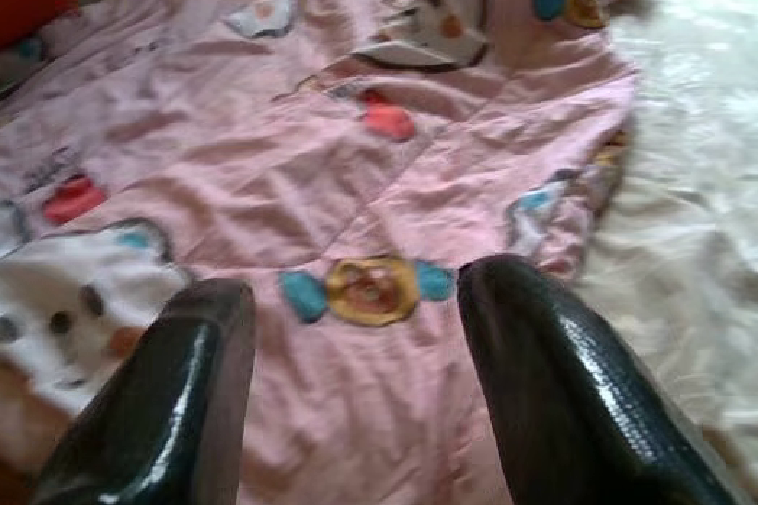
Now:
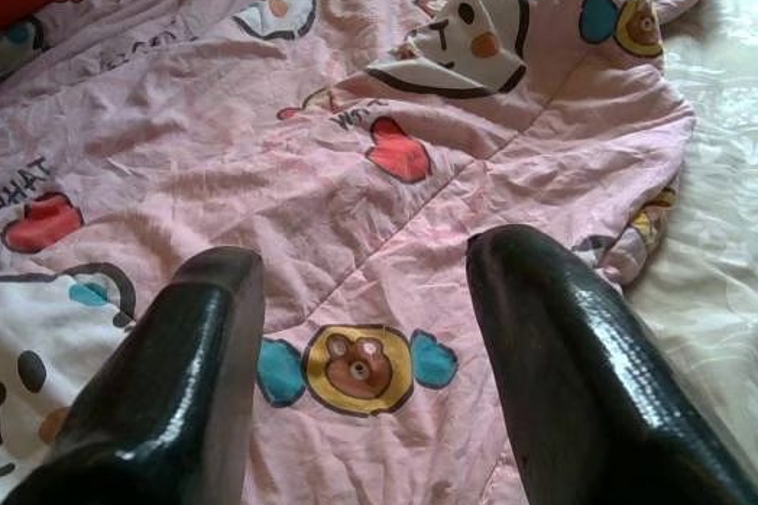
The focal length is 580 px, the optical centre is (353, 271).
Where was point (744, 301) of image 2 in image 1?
[693, 216]
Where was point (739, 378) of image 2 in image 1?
[693, 269]
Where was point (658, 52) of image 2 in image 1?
[603, 25]
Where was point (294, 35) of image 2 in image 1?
[279, 33]
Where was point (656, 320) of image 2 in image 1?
[620, 237]
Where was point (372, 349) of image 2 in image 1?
[380, 274]
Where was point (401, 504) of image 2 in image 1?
[419, 388]
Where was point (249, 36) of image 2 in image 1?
[238, 36]
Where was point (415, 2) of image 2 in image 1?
[383, 1]
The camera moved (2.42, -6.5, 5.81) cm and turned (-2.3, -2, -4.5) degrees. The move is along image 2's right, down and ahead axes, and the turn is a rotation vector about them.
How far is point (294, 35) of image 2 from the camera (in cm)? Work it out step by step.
In image 1: (279, 33)
Lens distortion: small
With the camera's turn undone = (279, 33) rotated by (2.3, 2, 4.5) degrees = (318, 2)
Parallax in y = 2 - 35 = -33 px
Pixels from centre = 2 - 271 = -269 px
Depth = (focal length * move down - pixels from centre * move ahead) / parallax = (580 * (-6.5) - (-269) * 5.81) / (-33) = (-3770 - (-1562.89)) / (-33) = -2207.11 / (-33) = 66.9 cm
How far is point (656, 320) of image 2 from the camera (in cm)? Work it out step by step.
In image 1: (620, 237)
Lens distortion: small
With the camera's turn undone = (620, 237) rotated by (2.3, 2, 4.5) degrees = (648, 235)
Parallax in y = 235 - 320 = -85 px
Pixels from centre = 235 - 271 = -36 px
Depth = (focal length * move down - pixels from centre * move ahead) / parallax = (580 * (-6.5) - (-36) * 5.81) / (-85) = (-3770 - (-209.16)) / (-85) = -3560.84 / (-85) = 41.9 cm
